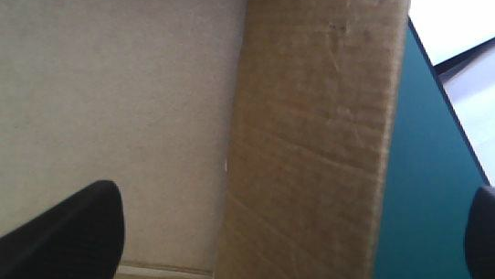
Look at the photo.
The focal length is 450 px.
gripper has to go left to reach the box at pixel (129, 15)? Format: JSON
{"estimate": true}
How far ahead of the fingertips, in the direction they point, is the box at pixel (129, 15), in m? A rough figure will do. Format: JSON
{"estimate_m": 0.13}
